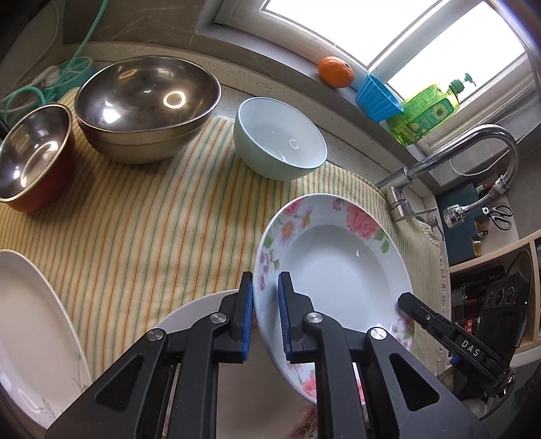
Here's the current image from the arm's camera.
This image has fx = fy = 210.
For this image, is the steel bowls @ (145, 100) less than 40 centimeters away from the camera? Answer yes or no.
Yes
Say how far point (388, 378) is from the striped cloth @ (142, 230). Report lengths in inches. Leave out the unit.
7.7
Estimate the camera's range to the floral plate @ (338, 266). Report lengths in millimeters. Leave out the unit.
178
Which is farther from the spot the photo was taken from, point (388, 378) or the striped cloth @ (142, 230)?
striped cloth @ (142, 230)
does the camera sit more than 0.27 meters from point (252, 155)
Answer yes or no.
No
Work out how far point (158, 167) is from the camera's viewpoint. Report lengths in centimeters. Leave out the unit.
18.7
